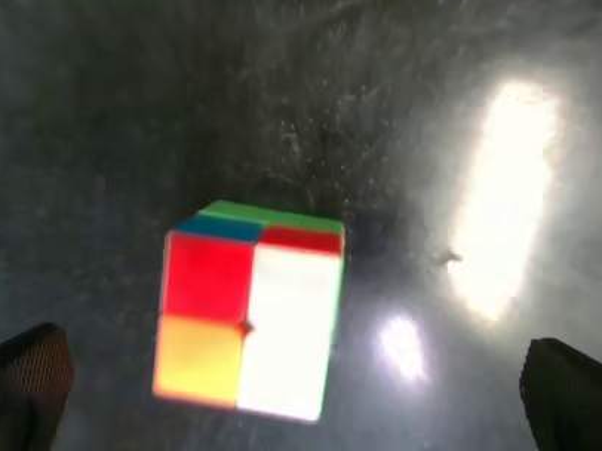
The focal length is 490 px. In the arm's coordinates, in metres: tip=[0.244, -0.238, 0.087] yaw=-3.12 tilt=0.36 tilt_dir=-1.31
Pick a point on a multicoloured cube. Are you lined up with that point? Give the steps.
Multicoloured cube: at (251, 310)
Going straight down, the gripper lands at: (316, 281)
Offset right in the picture ≈ -0.017 m
Offset up in the picture ≈ -0.010 m
Picture right, in the arm's axes = (cos(yaw), sin(yaw)) = (cos(-3.12), sin(-3.12)) = (-1.000, -0.022)
Picture up, in the arm's axes = (-sin(yaw), cos(yaw)) = (0.022, -1.000)
Move = offset right · picture right + offset up · picture up = -0.017 · (-1.000, -0.022) + (-0.010) · (0.022, -1.000) = (0.017, 0.010) m
Target = tip + move = (0.244, -0.238) + (0.017, 0.010) = (0.261, -0.228) m
Length of the move = √(0.017² + 0.010²) = 0.01972 m
Lined up (within 0.02 m)? 0.01972 < 0.02, so yes
